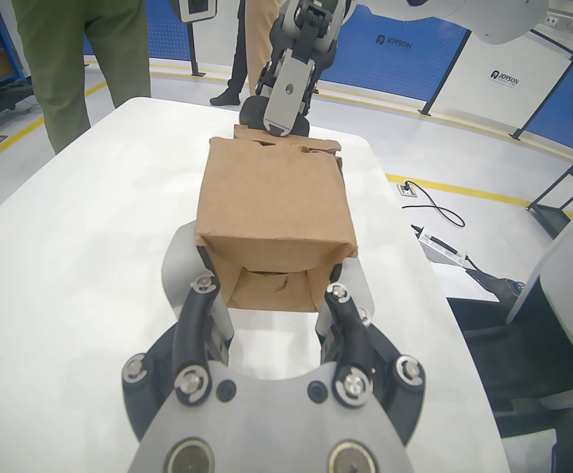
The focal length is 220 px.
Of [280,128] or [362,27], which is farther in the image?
[362,27]

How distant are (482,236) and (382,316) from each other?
5.386 ft

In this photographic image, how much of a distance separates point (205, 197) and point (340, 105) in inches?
116.94

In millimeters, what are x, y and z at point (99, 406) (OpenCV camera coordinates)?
(-135, 129, 152)

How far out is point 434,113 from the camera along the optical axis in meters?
2.663

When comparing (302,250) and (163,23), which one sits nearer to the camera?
(302,250)

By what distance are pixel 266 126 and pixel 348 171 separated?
324mm

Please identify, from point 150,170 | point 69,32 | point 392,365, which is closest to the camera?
point 392,365

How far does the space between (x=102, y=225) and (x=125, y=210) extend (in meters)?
0.034

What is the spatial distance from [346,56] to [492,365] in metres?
3.042

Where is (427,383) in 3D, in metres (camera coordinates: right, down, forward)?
(0.152, 0.142, 0.201)

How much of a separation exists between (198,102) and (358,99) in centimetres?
193.2

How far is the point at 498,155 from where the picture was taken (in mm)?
2159

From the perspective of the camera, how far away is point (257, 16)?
3.495 ft

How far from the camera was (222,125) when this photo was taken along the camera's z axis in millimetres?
469

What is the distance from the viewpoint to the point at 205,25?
7.052 feet

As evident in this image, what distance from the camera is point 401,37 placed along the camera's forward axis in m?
2.119

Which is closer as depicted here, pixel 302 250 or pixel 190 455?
pixel 190 455

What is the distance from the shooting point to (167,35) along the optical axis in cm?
221.5

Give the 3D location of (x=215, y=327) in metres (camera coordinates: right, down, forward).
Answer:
(-0.023, 0.034, 0.083)

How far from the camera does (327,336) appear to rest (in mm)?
87

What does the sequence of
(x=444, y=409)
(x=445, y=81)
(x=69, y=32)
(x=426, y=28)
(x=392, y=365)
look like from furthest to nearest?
(x=445, y=81)
(x=426, y=28)
(x=69, y=32)
(x=444, y=409)
(x=392, y=365)

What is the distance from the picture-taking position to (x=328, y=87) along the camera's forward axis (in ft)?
8.492
